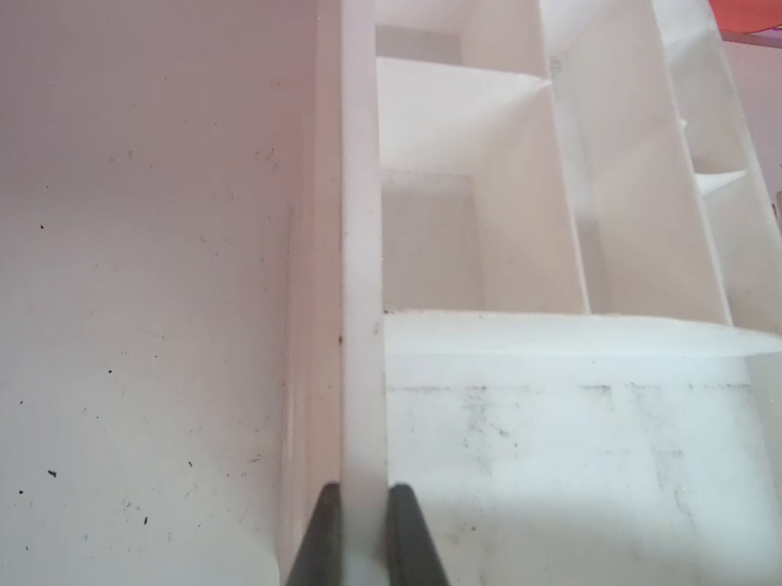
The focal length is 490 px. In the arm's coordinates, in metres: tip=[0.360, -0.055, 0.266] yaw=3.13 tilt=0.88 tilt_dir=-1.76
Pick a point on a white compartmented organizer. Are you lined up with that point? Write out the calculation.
White compartmented organizer: pixel (552, 357)
Going straight down, the gripper lands at: (364, 514)
Error right in the image ≈ 0.074 m
Error up in the image ≈ 0.038 m
Image right, in the arm's axes = (cos(yaw), sin(yaw)) = (cos(3.13), sin(3.13)) = (-1.000, 0.012)
Image up, in the arm's axes = (-sin(yaw), cos(yaw)) = (-0.012, -1.000)
Move = error right * image right + error up * image up = 0.074 * (-1.000, 0.012) + 0.038 * (-0.012, -1.000) = (-0.074, -0.037) m
Target = tip + move = (0.360, -0.055) + (-0.074, -0.037) = (0.286, -0.092) m
Distance to move = sqrt((-0.074)^2 + (-0.037)^2) = 0.083 m
Lined up (within 0.02 m)? 0.083 >= 0.02, so no
